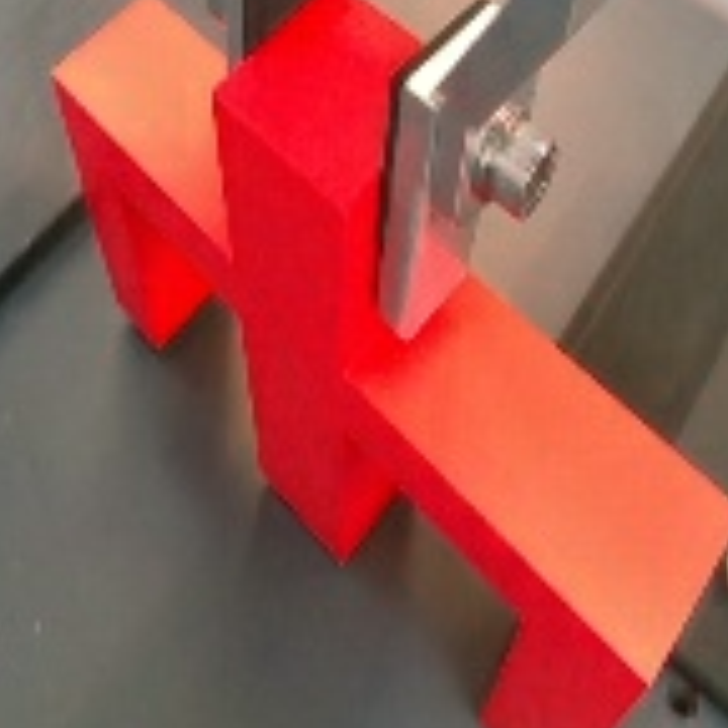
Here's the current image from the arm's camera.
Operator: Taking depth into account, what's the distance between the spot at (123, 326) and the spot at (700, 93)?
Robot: Approximately 207 millimeters.
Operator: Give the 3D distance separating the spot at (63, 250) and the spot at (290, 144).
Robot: Approximately 145 millimeters.
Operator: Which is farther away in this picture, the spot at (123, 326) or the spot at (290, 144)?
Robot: The spot at (123, 326).
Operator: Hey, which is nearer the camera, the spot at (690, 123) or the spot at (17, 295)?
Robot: The spot at (17, 295).
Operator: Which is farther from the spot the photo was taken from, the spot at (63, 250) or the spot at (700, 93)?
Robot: The spot at (700, 93).
